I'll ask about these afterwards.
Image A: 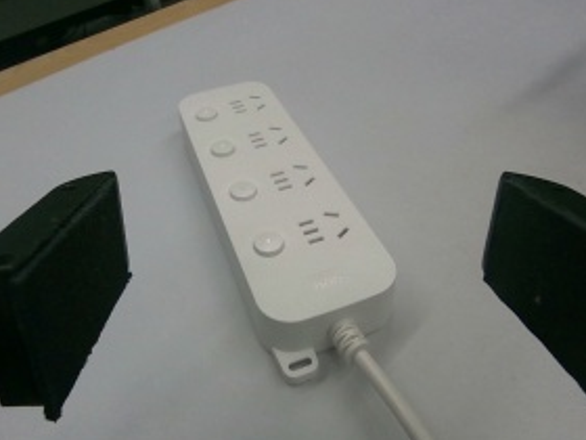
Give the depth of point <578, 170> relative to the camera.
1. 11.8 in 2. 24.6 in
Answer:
1
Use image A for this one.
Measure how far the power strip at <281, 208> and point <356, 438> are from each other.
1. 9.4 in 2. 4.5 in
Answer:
2
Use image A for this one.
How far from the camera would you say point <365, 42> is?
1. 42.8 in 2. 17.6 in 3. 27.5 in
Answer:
2
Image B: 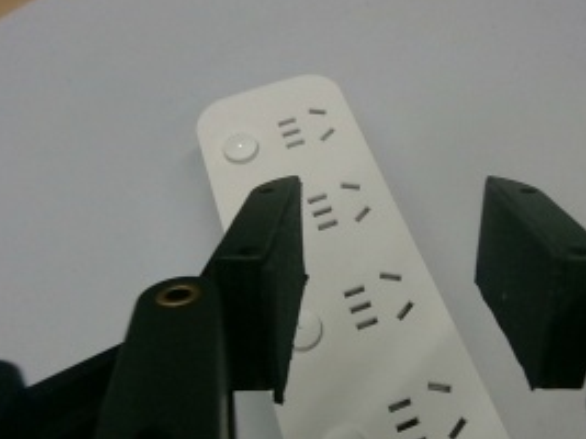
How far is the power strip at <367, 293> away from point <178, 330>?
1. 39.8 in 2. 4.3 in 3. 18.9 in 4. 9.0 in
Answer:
2
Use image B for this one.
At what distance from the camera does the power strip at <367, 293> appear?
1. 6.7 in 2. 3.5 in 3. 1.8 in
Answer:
1
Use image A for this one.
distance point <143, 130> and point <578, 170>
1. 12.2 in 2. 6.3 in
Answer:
1
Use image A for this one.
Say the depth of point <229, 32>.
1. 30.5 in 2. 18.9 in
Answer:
2
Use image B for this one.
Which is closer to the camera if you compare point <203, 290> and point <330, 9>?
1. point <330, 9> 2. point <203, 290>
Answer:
2
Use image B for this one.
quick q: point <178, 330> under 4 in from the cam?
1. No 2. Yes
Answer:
2
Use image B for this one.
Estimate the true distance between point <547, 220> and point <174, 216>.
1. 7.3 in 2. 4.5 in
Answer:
1
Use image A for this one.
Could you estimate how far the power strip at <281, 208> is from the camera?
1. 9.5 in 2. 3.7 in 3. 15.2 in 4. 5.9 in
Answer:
1
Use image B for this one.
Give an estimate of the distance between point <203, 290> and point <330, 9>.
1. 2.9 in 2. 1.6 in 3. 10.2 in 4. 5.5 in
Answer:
3
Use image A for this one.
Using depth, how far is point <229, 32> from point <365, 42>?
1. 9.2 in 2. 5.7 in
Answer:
2
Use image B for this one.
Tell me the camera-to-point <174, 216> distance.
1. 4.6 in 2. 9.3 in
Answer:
2
